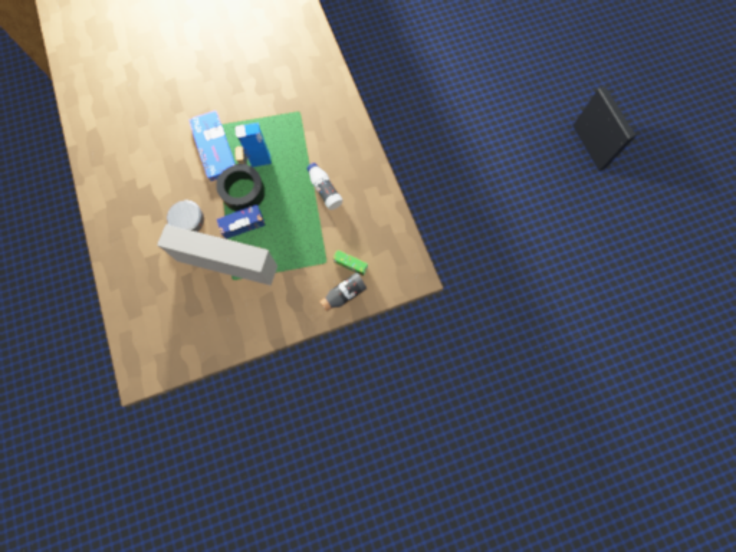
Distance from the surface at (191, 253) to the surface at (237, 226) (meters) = 0.142
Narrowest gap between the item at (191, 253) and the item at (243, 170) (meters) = 0.112
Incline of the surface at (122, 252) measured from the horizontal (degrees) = 0
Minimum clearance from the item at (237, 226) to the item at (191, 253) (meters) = 0.033
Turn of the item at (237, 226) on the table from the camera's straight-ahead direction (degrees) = 71
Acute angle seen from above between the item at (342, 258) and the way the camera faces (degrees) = 63
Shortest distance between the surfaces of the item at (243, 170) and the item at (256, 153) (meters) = 0.018
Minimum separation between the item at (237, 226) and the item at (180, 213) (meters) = 0.044
